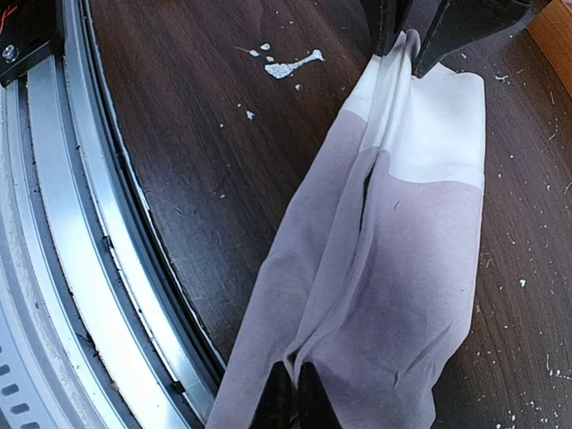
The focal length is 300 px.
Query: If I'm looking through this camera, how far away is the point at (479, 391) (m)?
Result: 0.12
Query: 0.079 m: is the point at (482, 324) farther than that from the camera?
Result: Yes.
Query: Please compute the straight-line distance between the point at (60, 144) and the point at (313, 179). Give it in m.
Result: 0.13
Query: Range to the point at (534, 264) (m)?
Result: 0.14
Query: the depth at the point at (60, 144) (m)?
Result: 0.12
